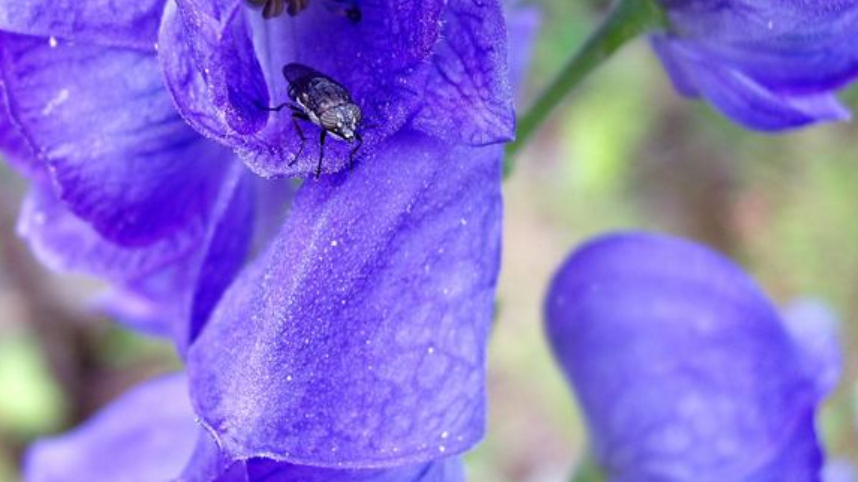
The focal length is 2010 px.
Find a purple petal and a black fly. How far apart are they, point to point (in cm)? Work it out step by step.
Purple petal: pixel (361, 316), depth ≈ 10.0 cm
Black fly: pixel (321, 110), depth ≈ 9.7 cm
Difference across the image ≈ 1.0 cm
Depth difference = 10.0 − 9.7 = 0.3 cm
Straight-line distance = √(difference across the image² + depth difference²) = √(1.0² + 0.3²) = 1.0 cm
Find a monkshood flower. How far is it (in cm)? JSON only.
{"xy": [101, 105], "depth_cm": 11.1}
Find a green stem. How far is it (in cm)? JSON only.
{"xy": [592, 56], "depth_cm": 12.2}
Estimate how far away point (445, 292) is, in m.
0.101
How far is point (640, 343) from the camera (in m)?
0.126
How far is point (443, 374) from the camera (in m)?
0.100
